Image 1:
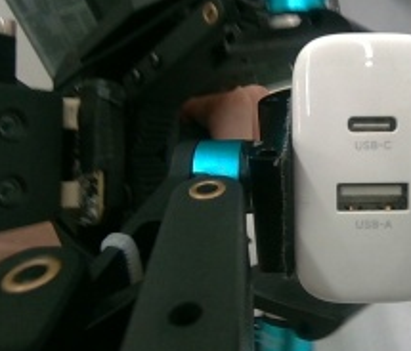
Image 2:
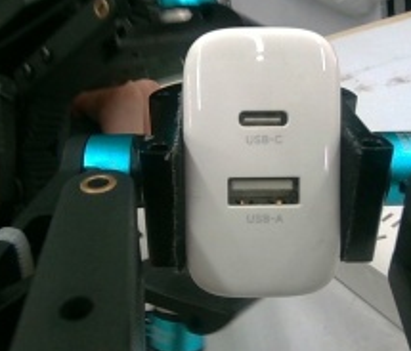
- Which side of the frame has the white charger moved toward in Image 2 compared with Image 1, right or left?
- Left
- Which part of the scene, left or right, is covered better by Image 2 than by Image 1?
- Right
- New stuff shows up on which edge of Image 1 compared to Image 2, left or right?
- Left
